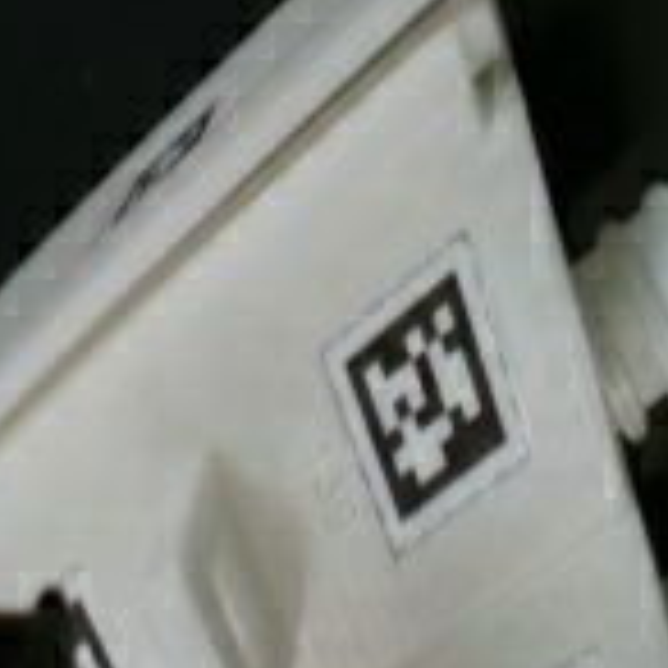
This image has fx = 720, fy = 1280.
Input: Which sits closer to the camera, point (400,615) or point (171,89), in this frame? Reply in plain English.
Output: In the depth comparison of point (400,615) and point (171,89), the closer one is point (400,615).
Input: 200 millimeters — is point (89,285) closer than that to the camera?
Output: Yes
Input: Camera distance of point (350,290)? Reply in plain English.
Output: In this image, the depth of point (350,290) is roughly 112 millimeters.
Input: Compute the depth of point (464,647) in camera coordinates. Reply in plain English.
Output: The depth of point (464,647) is 127 millimeters.
